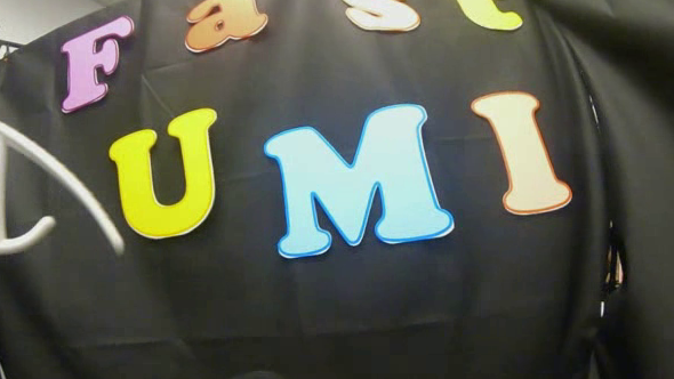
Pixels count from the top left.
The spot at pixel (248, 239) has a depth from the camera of 28.6in.
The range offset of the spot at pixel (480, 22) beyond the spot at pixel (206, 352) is 6.3in.
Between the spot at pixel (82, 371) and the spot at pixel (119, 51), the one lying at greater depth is the spot at pixel (119, 51).
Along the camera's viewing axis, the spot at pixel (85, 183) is 31.3in out.
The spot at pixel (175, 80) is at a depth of 34.1in.
